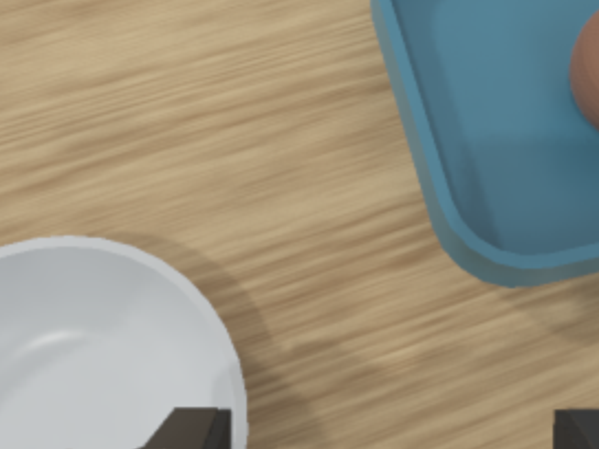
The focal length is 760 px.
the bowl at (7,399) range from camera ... 8.7 inches.
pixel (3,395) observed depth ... 8.7 inches.
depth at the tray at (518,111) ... 9.6 inches.
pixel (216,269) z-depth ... 9.2 inches.
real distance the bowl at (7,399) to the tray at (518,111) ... 6.9 inches.
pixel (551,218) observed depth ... 9.1 inches.
